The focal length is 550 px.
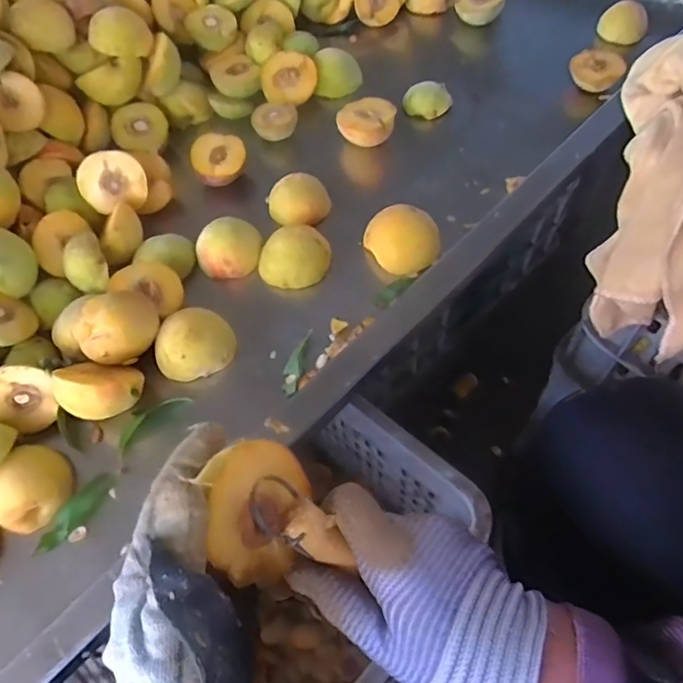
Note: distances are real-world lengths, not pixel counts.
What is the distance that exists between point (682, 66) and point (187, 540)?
417 millimetres

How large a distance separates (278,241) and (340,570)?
0.302m

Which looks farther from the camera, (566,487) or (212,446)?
(566,487)

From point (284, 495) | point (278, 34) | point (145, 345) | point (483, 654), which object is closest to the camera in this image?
point (483, 654)

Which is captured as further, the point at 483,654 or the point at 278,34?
the point at 278,34

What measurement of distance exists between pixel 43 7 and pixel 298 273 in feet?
1.265

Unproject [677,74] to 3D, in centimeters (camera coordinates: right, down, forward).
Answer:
(22.1, -17.6, 36.4)

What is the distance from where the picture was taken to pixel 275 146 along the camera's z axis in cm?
62.7

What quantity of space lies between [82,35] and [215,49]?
0.462 feet

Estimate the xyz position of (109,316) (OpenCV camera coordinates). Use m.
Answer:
(-0.181, -0.020, 0.431)

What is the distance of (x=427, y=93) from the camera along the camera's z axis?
60.6 centimetres

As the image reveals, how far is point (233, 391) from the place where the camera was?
1.522ft

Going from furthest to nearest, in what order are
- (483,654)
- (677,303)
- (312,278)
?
(312,278)
(677,303)
(483,654)

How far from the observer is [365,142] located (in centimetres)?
58.0

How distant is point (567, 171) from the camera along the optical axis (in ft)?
1.578

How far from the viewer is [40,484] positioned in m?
0.406

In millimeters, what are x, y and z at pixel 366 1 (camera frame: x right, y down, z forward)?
(32, -434, 706)

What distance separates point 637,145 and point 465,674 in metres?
0.329

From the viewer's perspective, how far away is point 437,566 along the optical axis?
27.2 centimetres

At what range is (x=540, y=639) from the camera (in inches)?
10.53

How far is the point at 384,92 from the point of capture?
0.667 meters

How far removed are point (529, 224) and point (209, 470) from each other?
750 mm

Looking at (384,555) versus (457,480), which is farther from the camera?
(457,480)
